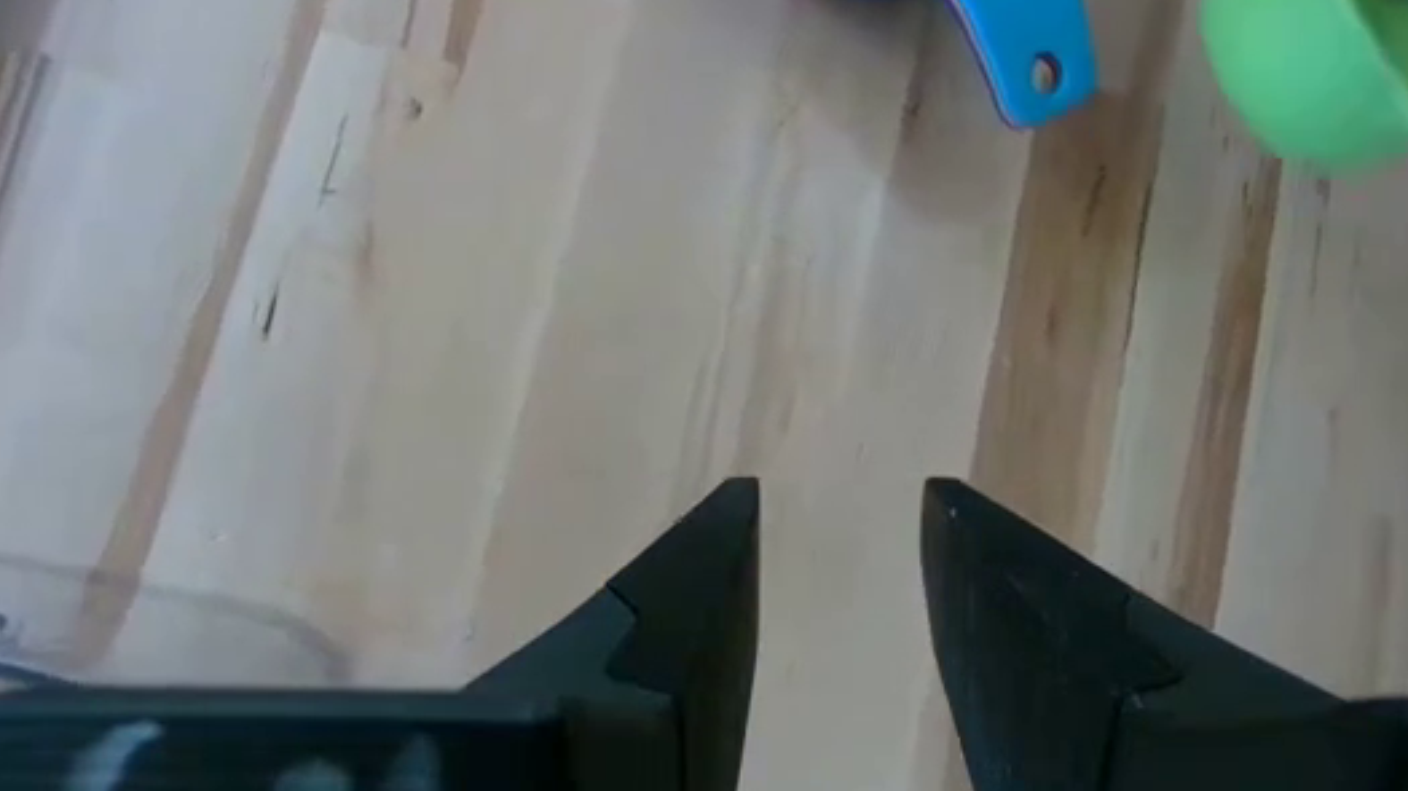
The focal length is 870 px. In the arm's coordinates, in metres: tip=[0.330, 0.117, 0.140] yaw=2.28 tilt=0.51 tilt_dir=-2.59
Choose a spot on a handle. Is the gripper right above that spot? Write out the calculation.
Handle: at (1015, 20)
Spot straight below the gripper: (763, 514)
Gap right in the image ≈ 0.061 m
Gap up in the image ≈ 0.128 m
Image right, in the arm's axes = (cos(yaw), sin(yaw)) = (cos(2.28), sin(2.28)) = (-0.651, 0.759)
Image up, in the arm's axes = (-sin(yaw), cos(yaw)) = (-0.759, -0.651)
Move = gap right · image right + gap up · image up = 0.061 · (-0.651, 0.759) + 0.128 · (-0.759, -0.651) = (-0.137, -0.037) m
New position = tip + move = (0.330, 0.117) + (-0.137, -0.037) = (0.193, 0.080) m
Distance to move = √((-0.137)² + (-0.037)²) = 0.142 m
Lined up (within 0.02 m)? 0.142 ≥ 0.02, so no
